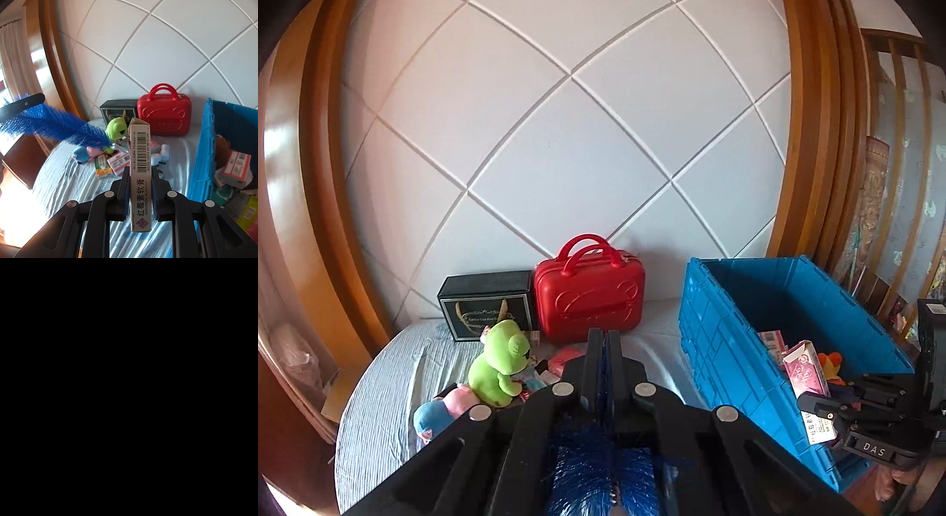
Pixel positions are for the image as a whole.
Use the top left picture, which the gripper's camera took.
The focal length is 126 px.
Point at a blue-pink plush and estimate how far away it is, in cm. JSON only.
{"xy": [85, 154], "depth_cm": 65.4}
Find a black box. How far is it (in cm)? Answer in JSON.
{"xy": [119, 110], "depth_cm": 77.3}
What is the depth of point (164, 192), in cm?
8.0
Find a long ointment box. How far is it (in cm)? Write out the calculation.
Pixel: (140, 161)
Opposite edges: (130, 175), (151, 175)
Apparent size = 151 − 130 = 21 px
Real size ≈ 1.8 cm
Depth = focal length × real size / apparent size = 126 × 1.8 / 21 = 10.8 cm
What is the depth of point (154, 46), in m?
0.571
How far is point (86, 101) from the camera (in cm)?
100.5
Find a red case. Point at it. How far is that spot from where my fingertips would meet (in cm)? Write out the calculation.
Where the fingertips would meet: at (143, 172), depth ≈ 12.9 cm
Red case: at (164, 119), depth ≈ 67.0 cm
Forward = object depth − fingertip depth = 67.0 − 12.9 = 54.1 cm
Right of the fingertips ≈ 11.8 cm
Down from the fingertips ≈ -13.8 cm
Distance = √(forward² + right² + down²) = √(54.1² + 11.8² + (-13.8)²) = 57.1 cm
